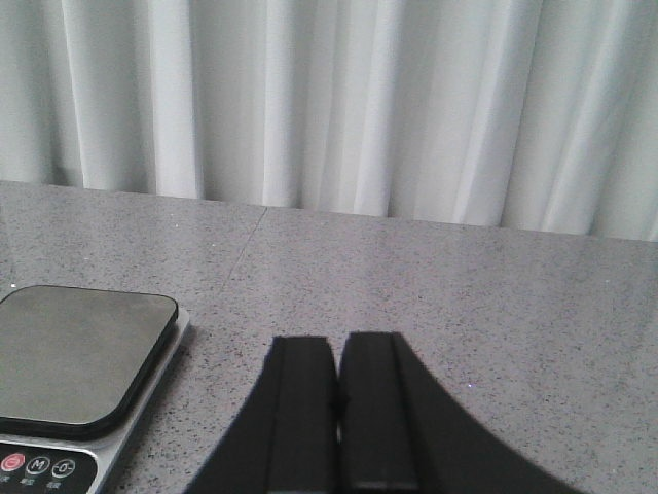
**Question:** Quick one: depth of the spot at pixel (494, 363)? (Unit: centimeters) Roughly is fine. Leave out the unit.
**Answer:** 43

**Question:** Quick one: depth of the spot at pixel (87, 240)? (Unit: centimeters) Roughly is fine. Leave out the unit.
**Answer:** 59

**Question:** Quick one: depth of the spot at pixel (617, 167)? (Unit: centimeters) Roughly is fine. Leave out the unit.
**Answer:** 68

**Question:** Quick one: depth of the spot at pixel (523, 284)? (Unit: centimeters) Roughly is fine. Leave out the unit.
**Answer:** 56

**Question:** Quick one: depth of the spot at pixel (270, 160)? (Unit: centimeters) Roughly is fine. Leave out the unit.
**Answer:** 70

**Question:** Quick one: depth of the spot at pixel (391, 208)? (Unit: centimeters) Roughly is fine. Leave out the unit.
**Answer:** 74

